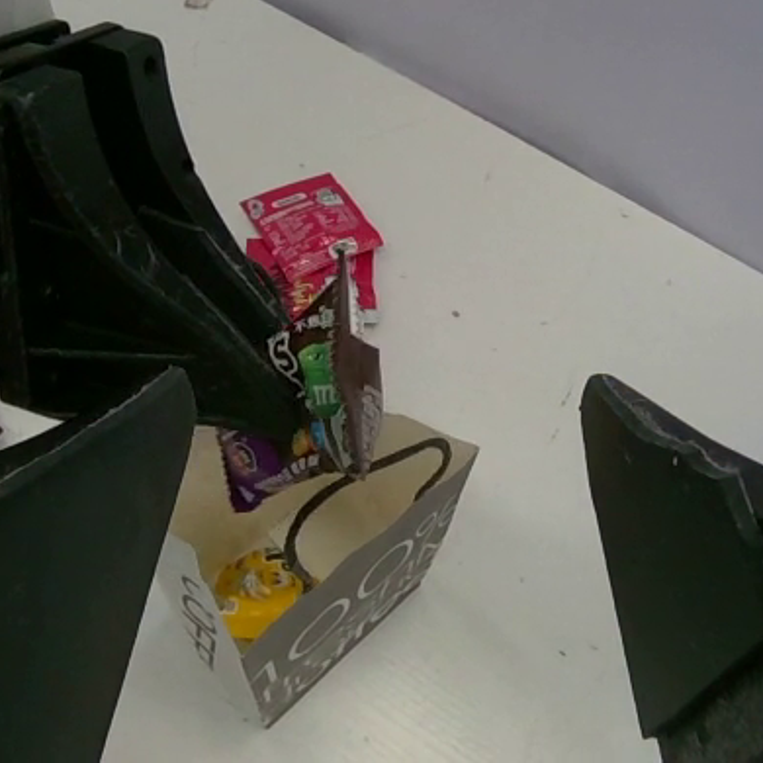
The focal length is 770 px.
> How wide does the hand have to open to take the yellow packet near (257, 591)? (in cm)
Approx. 3.1 centimeters.
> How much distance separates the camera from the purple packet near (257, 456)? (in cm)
Approx. 24.6 centimeters.
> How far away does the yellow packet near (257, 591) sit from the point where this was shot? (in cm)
Approx. 29.6 centimeters.
